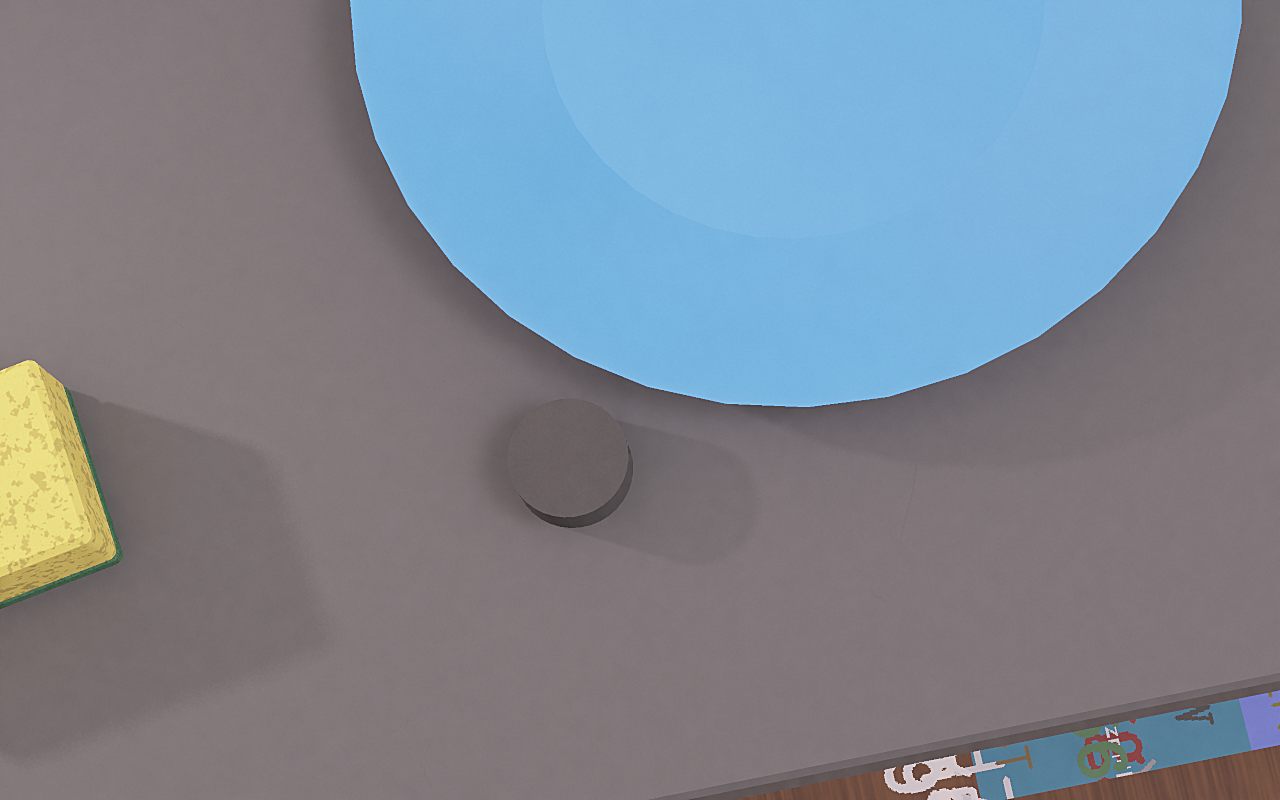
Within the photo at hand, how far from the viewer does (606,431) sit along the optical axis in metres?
0.715

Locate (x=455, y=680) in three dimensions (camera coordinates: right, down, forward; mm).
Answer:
(-52, 80, 717)

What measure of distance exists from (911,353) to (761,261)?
5.4cm

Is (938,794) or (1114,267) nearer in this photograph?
(1114,267)

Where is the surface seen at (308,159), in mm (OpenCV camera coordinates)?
(-100, -72, 760)

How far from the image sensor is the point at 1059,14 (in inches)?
29.33

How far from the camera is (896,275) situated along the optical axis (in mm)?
725

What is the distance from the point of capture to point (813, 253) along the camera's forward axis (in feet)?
2.405

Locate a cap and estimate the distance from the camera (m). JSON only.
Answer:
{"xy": [570, 463], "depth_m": 0.713}

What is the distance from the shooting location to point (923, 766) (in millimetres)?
1363

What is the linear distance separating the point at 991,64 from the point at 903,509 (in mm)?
136

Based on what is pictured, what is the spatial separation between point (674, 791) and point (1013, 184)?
0.655ft

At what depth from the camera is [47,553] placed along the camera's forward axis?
70.2 cm

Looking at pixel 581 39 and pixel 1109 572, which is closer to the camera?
pixel 1109 572

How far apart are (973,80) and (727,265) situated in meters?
0.092

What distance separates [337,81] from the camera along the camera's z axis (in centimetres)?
76.5

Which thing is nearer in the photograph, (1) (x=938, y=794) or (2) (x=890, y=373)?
(2) (x=890, y=373)

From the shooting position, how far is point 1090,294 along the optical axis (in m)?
0.707
